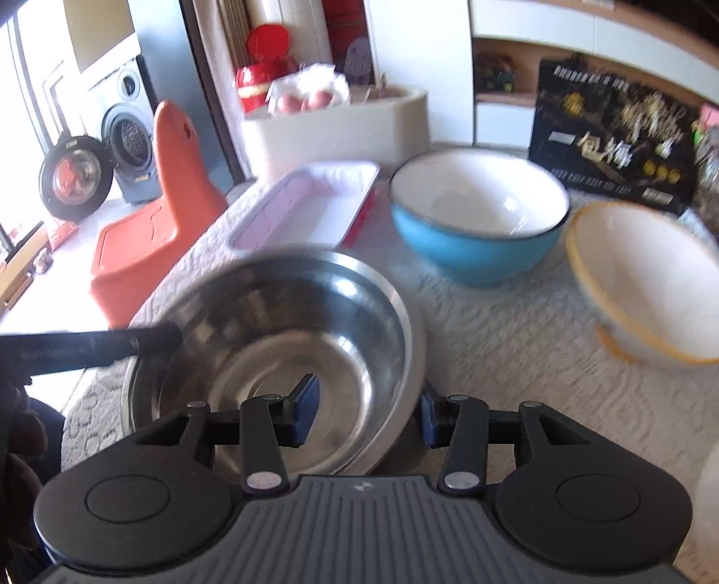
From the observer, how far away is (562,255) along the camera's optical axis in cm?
26.9

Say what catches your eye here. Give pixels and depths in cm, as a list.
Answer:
- blue bowl [477,216]: 27.8 cm
- white bowl [643,279]: 21.1 cm

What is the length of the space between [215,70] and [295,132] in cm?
120.2

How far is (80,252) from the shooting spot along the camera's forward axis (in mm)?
1507

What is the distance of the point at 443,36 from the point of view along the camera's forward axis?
3.573 ft

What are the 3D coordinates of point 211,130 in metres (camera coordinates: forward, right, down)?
(1.270, -0.692, -0.789)

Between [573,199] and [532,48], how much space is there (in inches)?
61.43

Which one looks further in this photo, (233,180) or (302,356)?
(233,180)

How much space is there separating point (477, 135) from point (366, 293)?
1596mm

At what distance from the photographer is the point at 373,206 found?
0.361m

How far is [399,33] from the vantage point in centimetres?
113.2

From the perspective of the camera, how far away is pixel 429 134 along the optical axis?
1.265ft

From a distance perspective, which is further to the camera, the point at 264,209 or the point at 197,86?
the point at 197,86

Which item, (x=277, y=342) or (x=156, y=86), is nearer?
(x=277, y=342)

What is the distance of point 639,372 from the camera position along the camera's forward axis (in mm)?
178

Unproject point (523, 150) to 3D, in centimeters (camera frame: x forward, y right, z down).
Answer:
(140.4, 79.7, -75.8)

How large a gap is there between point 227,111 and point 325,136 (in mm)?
1222

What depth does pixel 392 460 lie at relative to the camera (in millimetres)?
172
